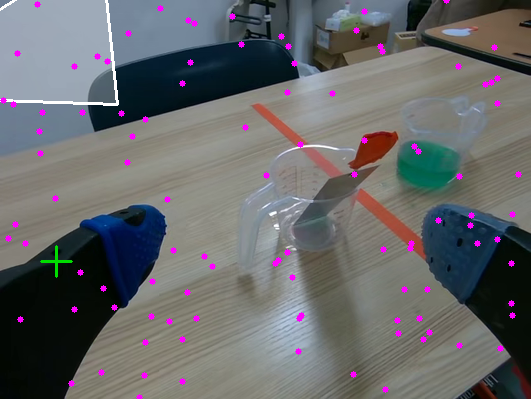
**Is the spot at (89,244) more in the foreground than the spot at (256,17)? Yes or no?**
Yes.

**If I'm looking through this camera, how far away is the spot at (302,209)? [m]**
0.310

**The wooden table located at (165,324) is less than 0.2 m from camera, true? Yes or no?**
No.

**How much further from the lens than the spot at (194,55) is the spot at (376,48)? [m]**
1.609

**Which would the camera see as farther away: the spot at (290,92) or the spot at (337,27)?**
spot at (337,27)

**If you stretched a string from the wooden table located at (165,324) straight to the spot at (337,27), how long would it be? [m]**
2.256

